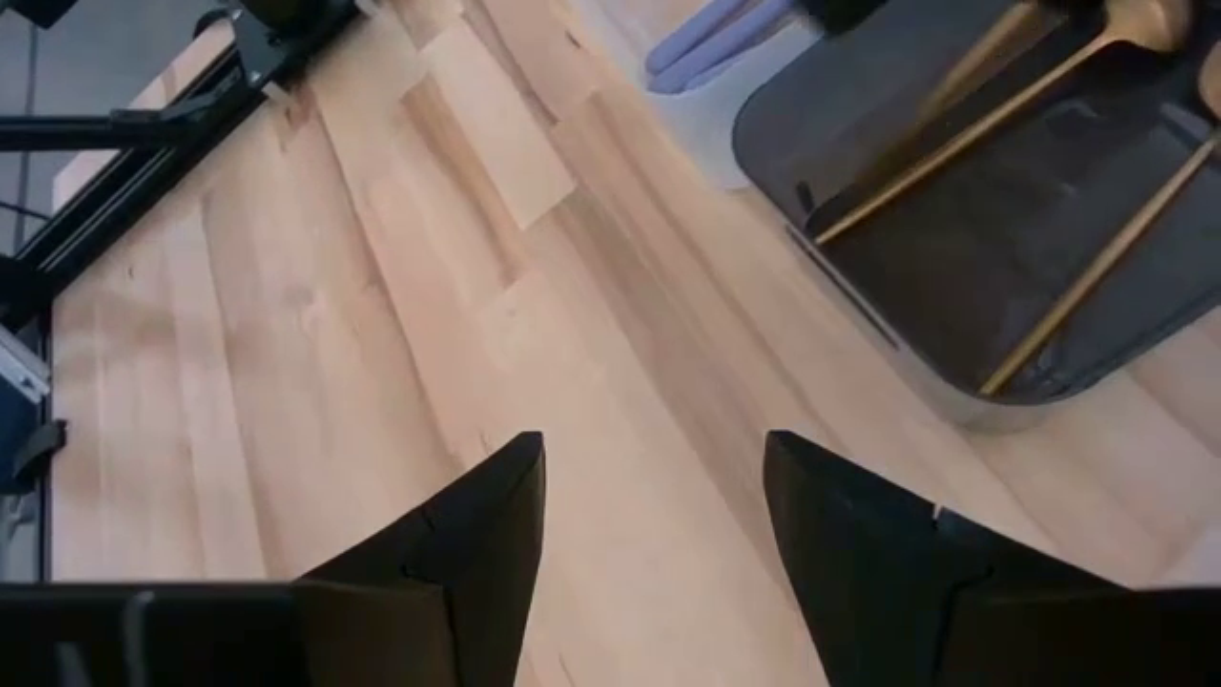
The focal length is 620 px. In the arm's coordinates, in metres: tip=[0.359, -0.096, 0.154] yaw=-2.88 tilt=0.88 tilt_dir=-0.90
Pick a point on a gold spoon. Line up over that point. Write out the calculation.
Gold spoon: at (1134, 229)
Going straight down, the gripper lands at: (811, 547)
Gap right in the picture ≈ 0.132 m
Gap up in the picture ≈ 0.106 m
Picture right, in the arm's axes = (cos(yaw), sin(yaw)) = (cos(-2.88), sin(-2.88)) = (-0.966, -0.259)
Picture up, in the arm's axes = (-sin(yaw), cos(yaw)) = (0.259, -0.966)
Move = gap right · picture right + gap up · picture up = 0.132 · (-0.966, -0.259) + 0.106 · (0.259, -0.966) = (-0.100, -0.137) m
Goal = tip + move = (0.359, -0.096) + (-0.100, -0.137) = (0.259, -0.233) m
Distance to move = √((-0.100)² + (-0.137)²) = 0.170 m
Lined up before moving (within 0.02 m)? 0.170 ≥ 0.02, so no
